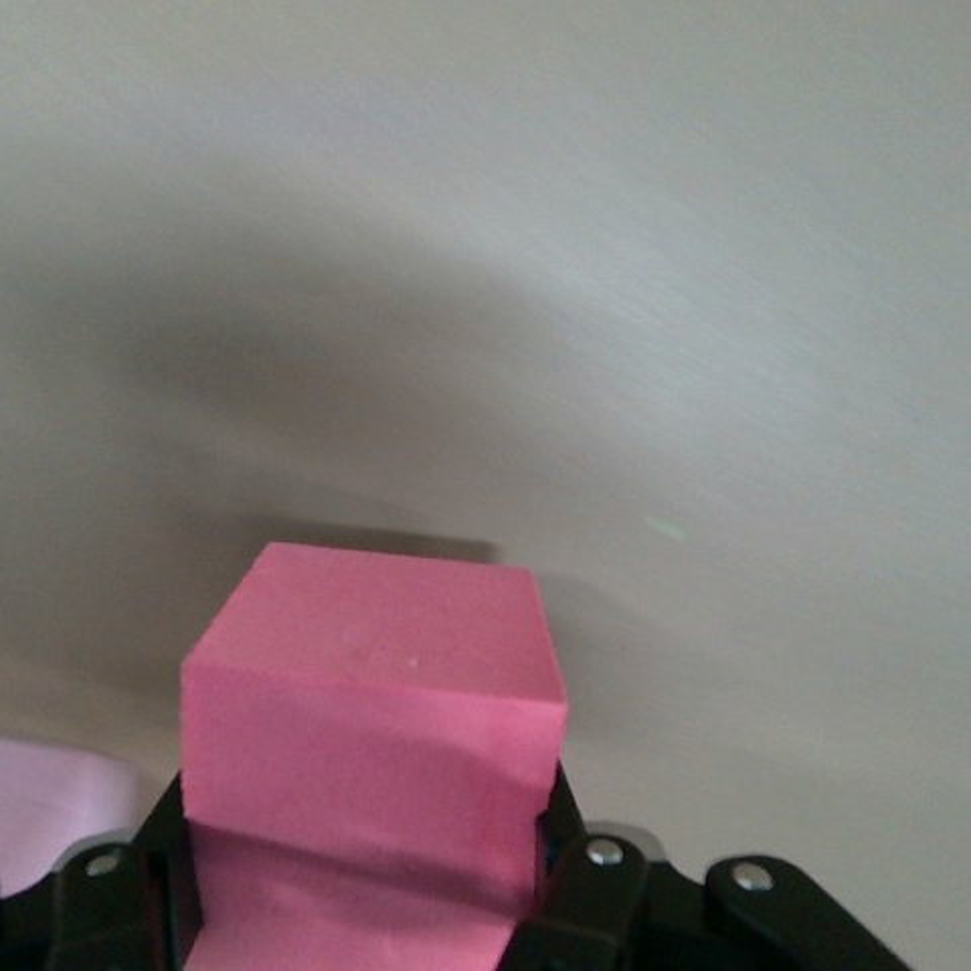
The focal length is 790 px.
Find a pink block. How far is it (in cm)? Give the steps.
Pixel: (373, 696)
Edges: (184, 743), (552, 779)
Apparent span = √((552 − 184)² + (779 − 743)²) = 370 px
Physical span ≈ 5.8 cm
Distance = focal length × physical span ÷ apparent span = 790 × 5.8 ÷ 370 = 12.4 cm
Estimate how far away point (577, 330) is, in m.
0.181
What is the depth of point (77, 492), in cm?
19.3
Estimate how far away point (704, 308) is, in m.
0.179
